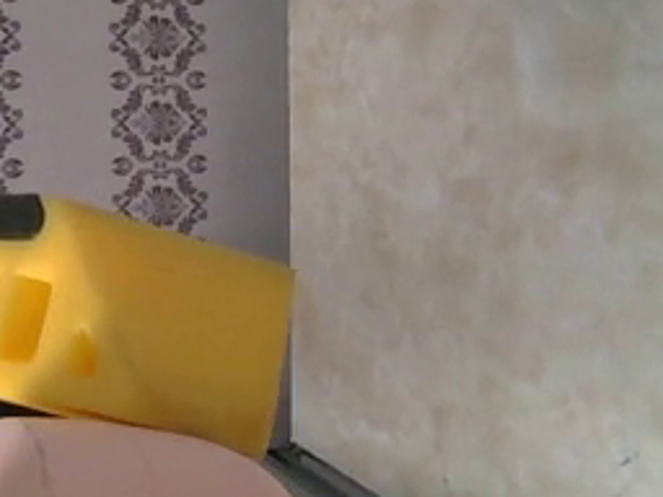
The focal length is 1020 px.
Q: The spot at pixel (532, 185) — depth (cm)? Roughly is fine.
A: ~47cm.
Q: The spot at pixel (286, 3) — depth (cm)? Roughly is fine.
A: ~75cm.
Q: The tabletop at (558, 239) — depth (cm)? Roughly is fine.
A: ~45cm.
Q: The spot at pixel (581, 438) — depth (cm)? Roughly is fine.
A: ~45cm.
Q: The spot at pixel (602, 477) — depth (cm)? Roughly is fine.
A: ~44cm.
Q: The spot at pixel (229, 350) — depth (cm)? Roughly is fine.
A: ~11cm.
